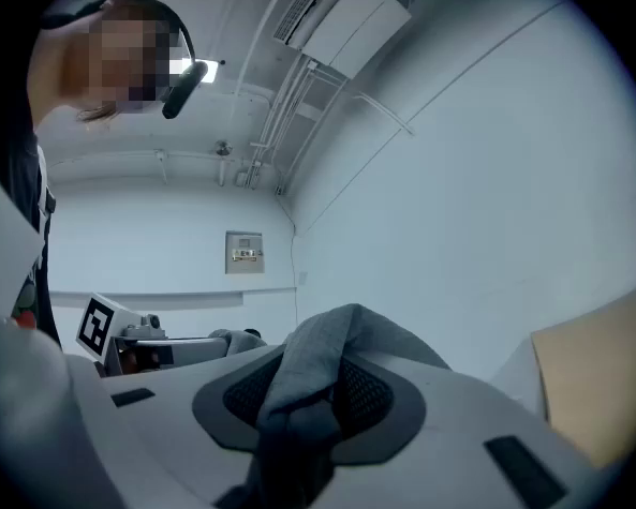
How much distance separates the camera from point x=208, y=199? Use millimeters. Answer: about 1781 millimeters
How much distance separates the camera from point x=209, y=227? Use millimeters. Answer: about 1682 millimeters
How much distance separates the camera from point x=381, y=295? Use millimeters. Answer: about 1078 millimeters
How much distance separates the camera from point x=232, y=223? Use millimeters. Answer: about 1834 millimeters
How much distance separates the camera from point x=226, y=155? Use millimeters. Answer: about 1610 millimeters
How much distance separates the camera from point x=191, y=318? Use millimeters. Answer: about 1369 millimeters
